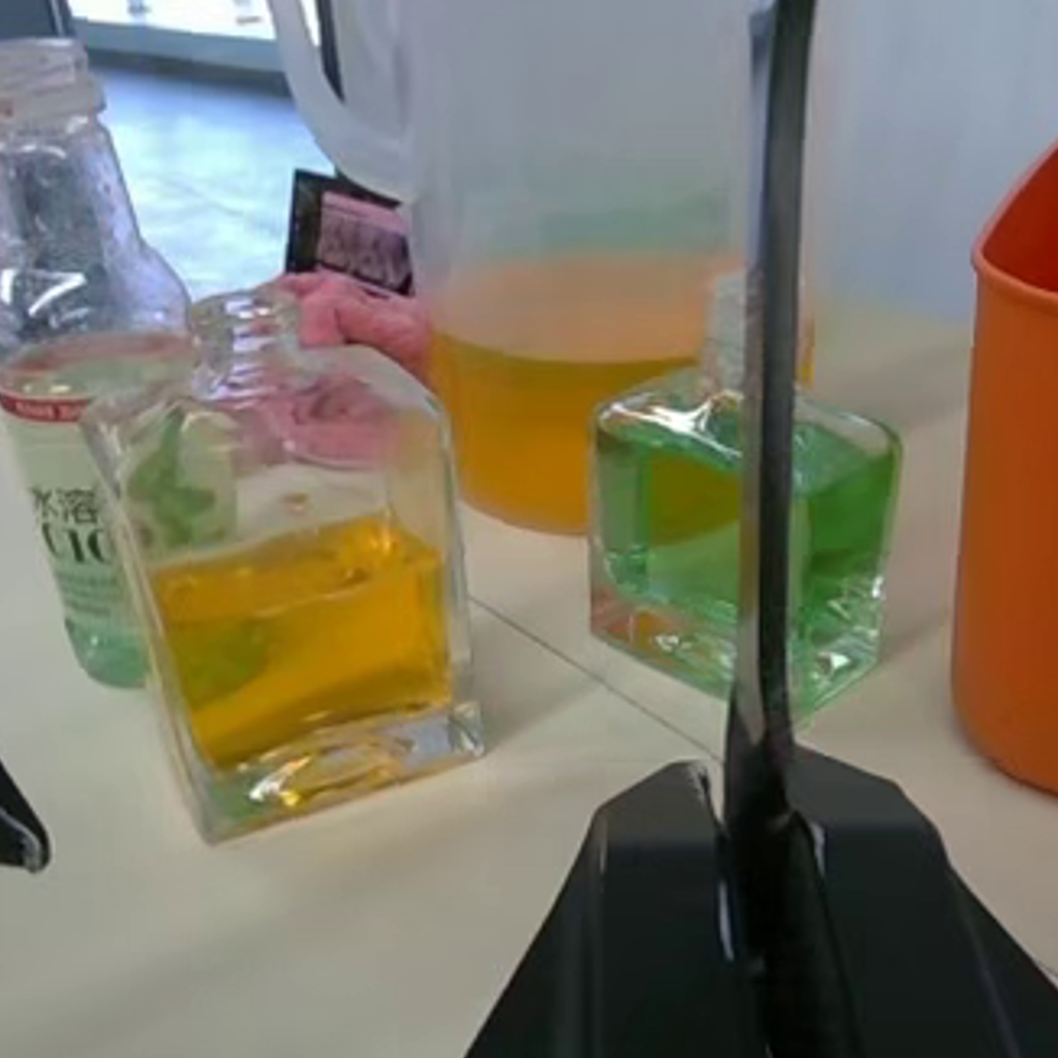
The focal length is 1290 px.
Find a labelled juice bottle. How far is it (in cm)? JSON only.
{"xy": [82, 313], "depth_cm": 37.4}
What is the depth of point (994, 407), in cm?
32.8
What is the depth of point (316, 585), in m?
0.34
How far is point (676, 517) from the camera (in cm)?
40.6
